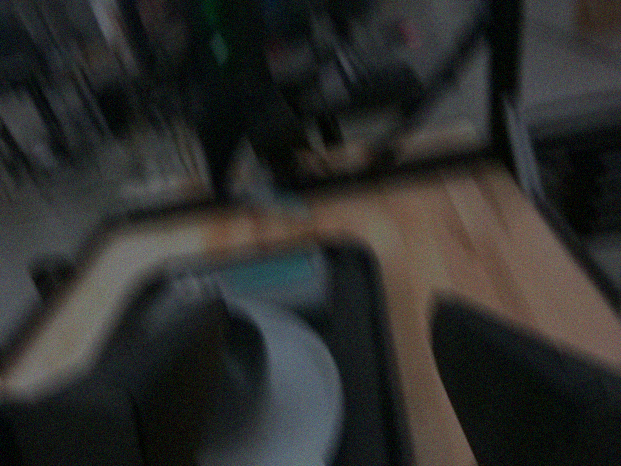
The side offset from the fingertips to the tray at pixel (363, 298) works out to 3.0 in to the right.
